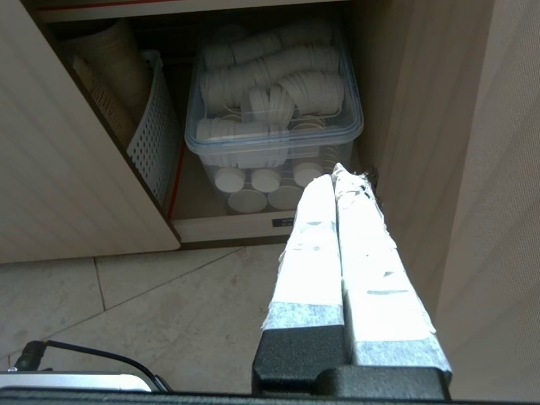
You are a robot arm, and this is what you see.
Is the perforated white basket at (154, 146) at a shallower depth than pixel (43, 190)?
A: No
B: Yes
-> A
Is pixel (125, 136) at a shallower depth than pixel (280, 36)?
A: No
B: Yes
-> B
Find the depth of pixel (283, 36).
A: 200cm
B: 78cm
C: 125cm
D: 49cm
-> B
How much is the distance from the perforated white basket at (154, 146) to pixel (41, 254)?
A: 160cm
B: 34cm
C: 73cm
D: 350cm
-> B
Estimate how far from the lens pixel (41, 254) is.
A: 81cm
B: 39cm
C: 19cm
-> A
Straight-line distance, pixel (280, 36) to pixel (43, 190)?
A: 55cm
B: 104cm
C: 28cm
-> A
